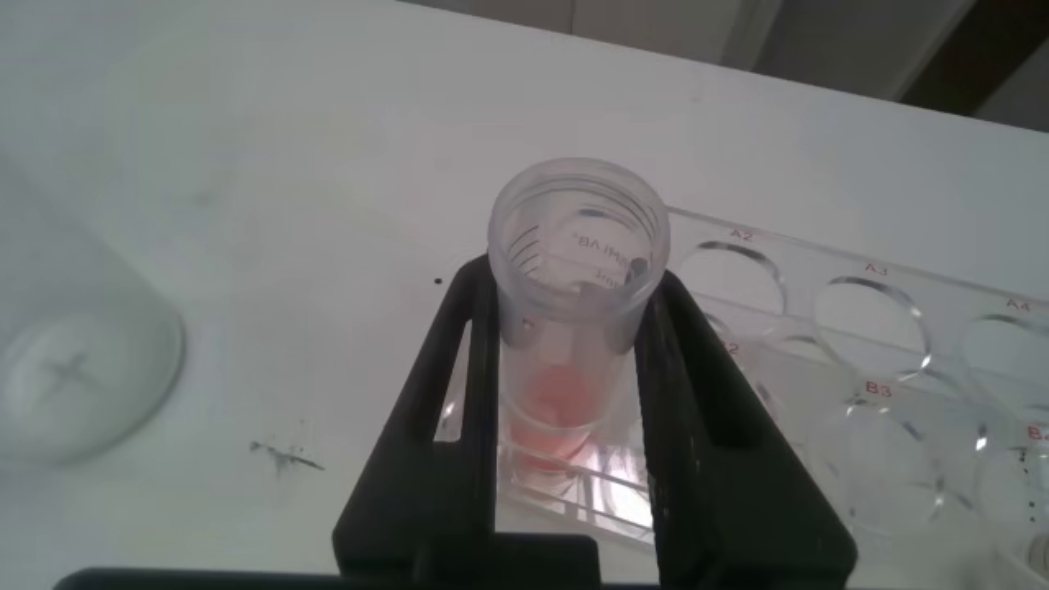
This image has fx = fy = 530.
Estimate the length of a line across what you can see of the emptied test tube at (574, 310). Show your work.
Physical size ≈ 2.9 cm
Endpoints: (500, 310), (643, 310)
Apparent size = 643 - 500 = 143 px
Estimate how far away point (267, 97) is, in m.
0.263
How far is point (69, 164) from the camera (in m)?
0.242
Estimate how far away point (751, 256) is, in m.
0.224
